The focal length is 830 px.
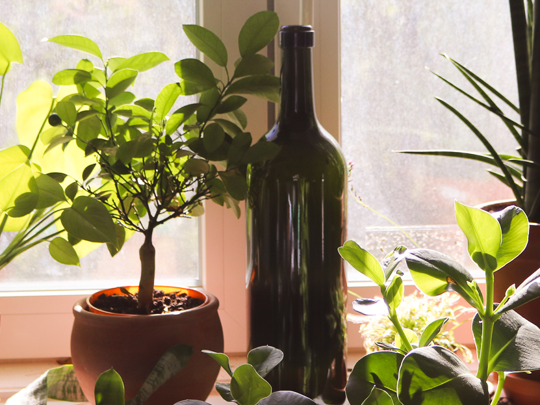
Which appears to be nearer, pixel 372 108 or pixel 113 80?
pixel 113 80

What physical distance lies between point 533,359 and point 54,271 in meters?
0.85

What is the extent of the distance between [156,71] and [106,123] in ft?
0.84

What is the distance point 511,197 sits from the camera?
126cm

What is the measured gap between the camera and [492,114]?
1.25m

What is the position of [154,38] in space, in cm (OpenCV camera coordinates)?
(-17, -24, 120)

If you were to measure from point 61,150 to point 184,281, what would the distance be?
291 mm

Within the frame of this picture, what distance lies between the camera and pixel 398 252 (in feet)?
2.36

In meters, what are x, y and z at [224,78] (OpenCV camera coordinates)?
(-0.06, -0.18, 1.18)

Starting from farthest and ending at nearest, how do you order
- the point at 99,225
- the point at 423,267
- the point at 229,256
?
the point at 229,256, the point at 99,225, the point at 423,267

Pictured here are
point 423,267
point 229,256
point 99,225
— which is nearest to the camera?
point 423,267

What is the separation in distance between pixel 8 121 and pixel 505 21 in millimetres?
746

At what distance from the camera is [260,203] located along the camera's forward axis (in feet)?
3.36

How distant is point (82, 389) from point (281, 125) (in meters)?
0.40

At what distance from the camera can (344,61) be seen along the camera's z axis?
1.23m

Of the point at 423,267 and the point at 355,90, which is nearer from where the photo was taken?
the point at 423,267

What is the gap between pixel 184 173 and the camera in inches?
38.6

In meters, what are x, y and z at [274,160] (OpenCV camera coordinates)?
(0.01, -0.05, 1.01)

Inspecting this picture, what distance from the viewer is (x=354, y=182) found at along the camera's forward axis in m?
1.25

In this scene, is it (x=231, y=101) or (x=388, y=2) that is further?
(x=388, y=2)

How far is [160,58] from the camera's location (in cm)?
104

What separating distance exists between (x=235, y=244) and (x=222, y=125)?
0.83 feet

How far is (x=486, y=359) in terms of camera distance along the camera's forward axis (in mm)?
569
